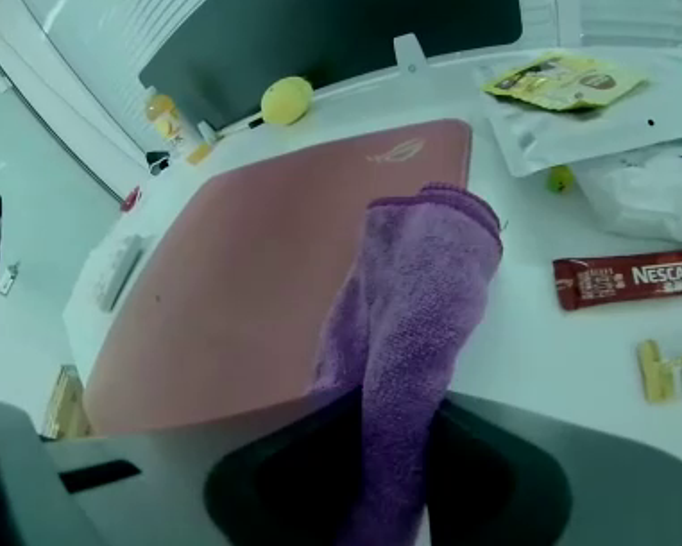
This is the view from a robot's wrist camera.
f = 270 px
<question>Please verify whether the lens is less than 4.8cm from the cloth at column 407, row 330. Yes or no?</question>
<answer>no</answer>
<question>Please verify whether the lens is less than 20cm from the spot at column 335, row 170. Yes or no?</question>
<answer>no</answer>
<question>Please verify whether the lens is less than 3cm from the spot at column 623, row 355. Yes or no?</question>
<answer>no</answer>
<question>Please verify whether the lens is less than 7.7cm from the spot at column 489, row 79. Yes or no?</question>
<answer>no</answer>
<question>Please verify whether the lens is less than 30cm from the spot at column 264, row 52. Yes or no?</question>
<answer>no</answer>
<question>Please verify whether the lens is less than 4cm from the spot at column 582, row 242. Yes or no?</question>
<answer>no</answer>
